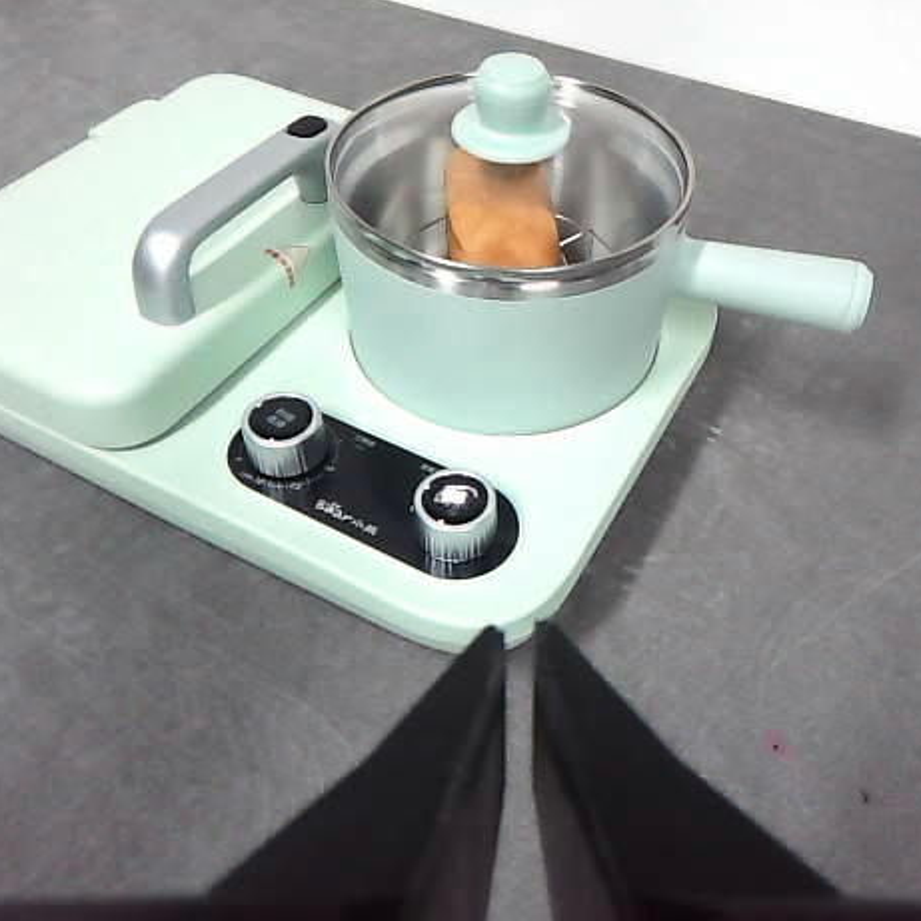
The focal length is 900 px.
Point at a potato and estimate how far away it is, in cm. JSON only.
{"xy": [500, 214], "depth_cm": 38.2}
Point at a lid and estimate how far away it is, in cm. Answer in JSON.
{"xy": [516, 144], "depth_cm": 36.6}
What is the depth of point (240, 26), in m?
0.796
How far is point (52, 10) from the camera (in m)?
0.804
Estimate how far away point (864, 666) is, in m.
0.394
